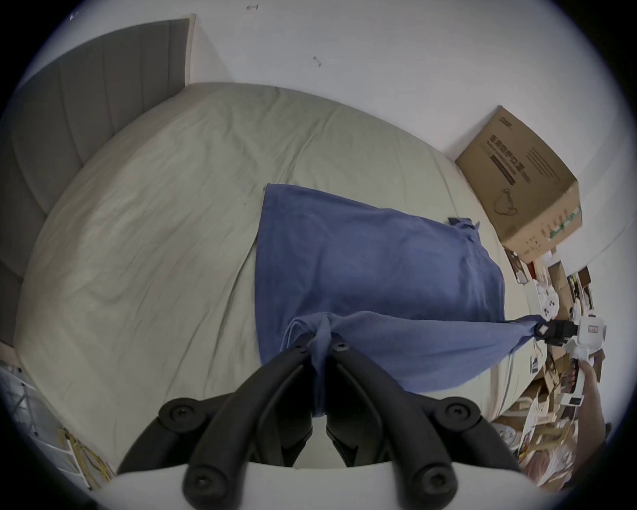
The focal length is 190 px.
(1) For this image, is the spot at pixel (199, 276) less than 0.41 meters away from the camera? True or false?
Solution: true
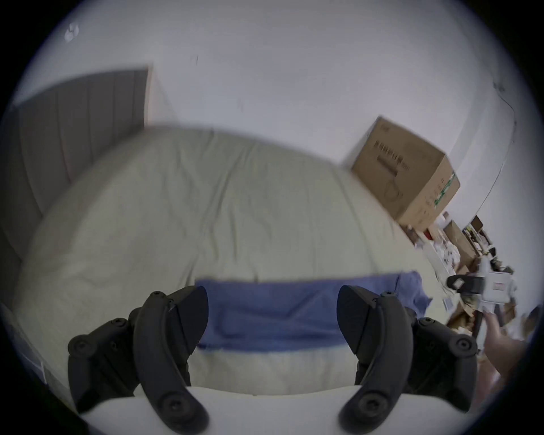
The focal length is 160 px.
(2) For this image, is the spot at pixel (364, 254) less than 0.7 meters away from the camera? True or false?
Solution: true
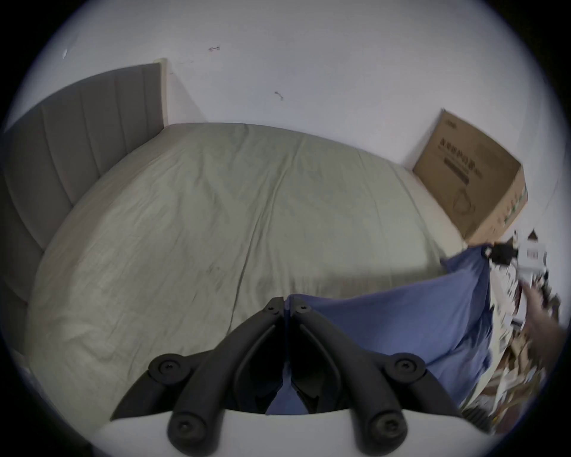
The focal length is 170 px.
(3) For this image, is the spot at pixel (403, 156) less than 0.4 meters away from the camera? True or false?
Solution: false
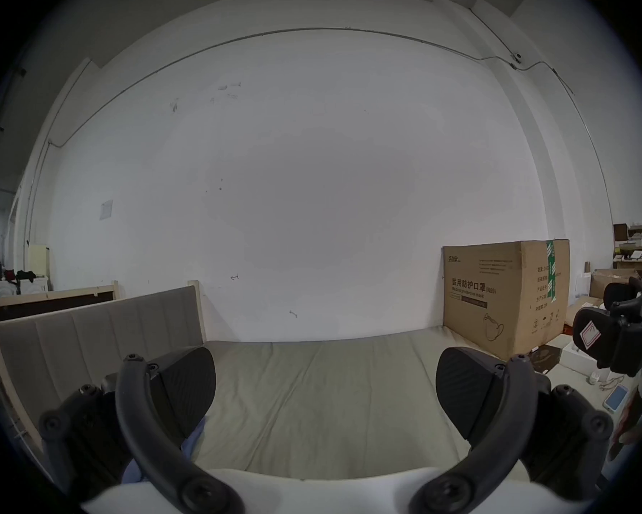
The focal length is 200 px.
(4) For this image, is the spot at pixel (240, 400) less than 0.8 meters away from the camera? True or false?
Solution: true
